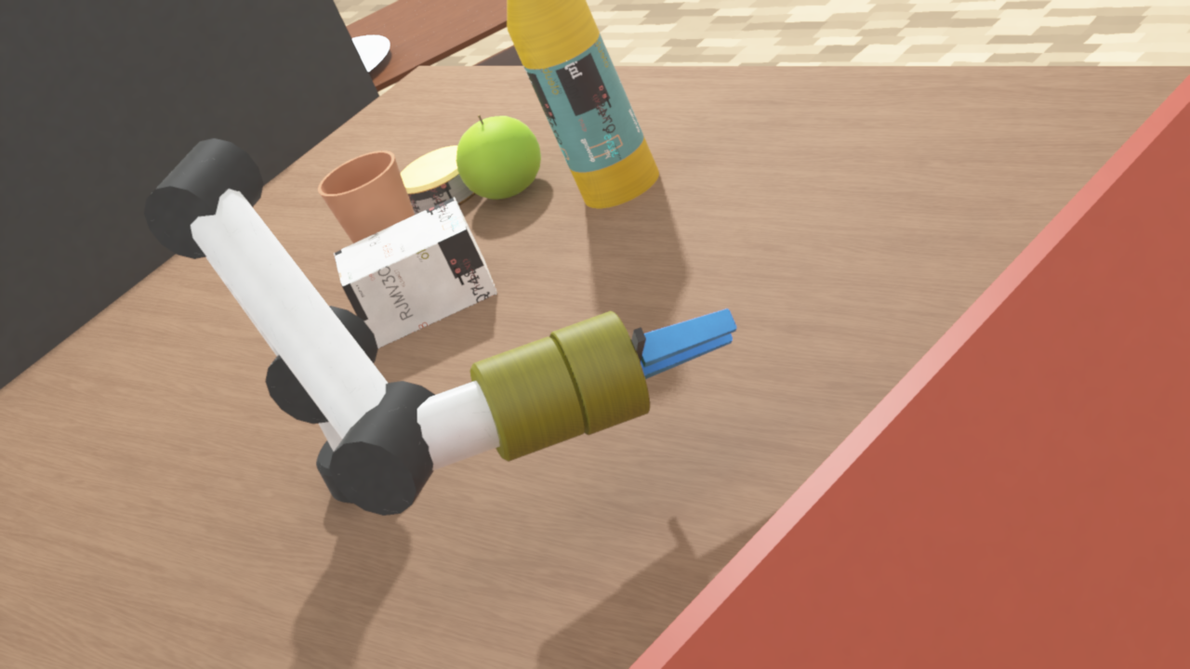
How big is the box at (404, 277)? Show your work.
Actual span ≈ 12.3 cm
Endpoints: (350, 303), (476, 245)
Span in pixels = √((476 − 350)² + (303 − 245)²) = 139 px
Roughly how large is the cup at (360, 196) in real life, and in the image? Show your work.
Actual span ≈ 7.2 cm
Endpoints: (331, 211), (401, 178)
Span in pixels = √((401 − 331)² + (211 − 178)²) = 77 px
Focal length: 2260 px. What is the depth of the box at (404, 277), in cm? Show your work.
Depth = focal length × actual span / span in pixels = 2260 × 12.3 / 139 = 200.0 cm
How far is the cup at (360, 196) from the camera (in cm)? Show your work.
Depth = focal length × actual span / span in pixels = 2260 × 7.2 / 77 = 211.3 cm
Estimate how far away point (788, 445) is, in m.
1.63
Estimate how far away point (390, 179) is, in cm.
210.0
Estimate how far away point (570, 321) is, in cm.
193.2
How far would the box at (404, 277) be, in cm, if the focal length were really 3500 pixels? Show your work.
Depth = focal length × actual span / span in pixels = 3500 × 12.3 / 139 = 309.7 cm
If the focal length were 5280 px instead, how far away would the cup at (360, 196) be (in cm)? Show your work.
Depth = focal length × actual span / span in pixels = 5280 × 7.2 / 77 = 493.7 cm
